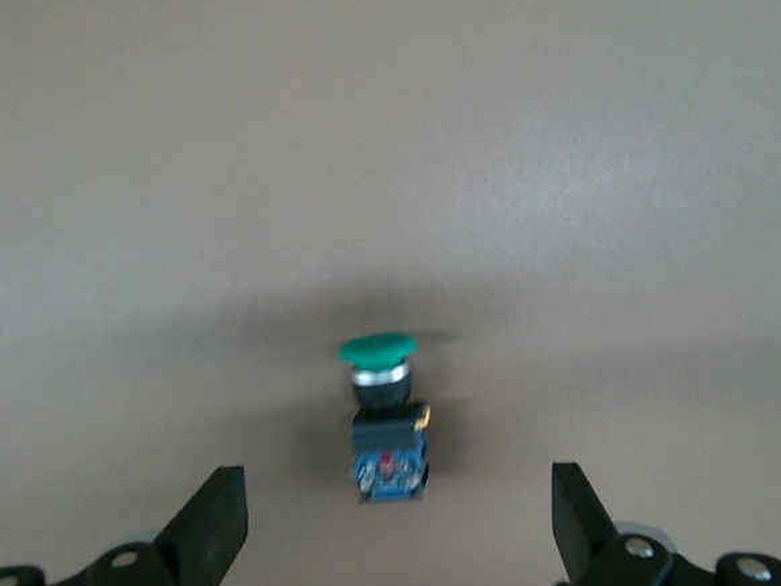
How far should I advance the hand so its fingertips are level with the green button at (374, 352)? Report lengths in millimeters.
96 millimeters in the pointing direction.
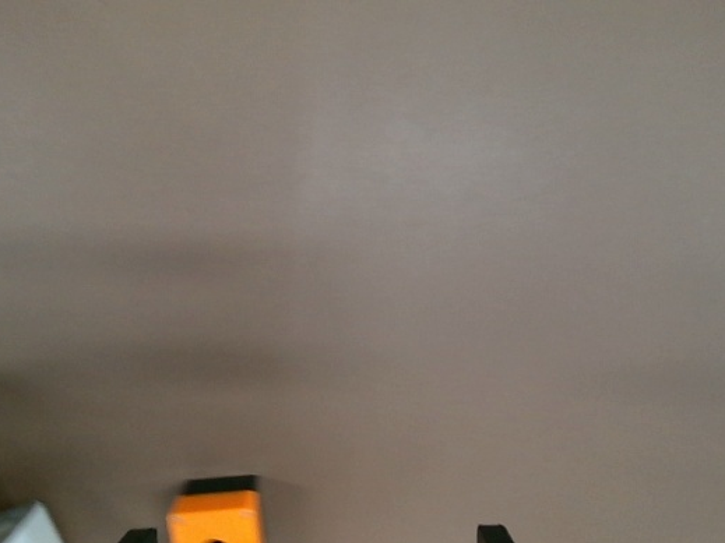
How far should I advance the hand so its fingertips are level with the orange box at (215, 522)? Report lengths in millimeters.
302 millimeters in the pointing direction.
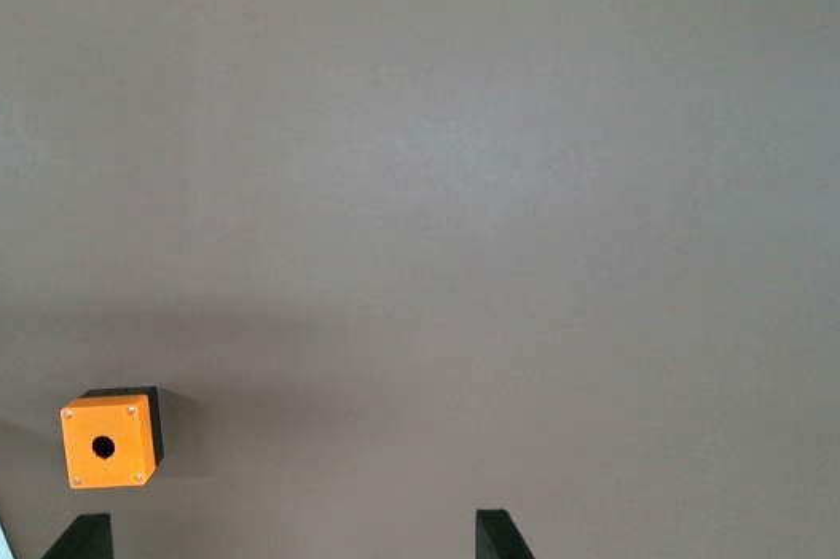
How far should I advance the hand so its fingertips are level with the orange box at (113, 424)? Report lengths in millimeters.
392 millimeters in the pointing direction.
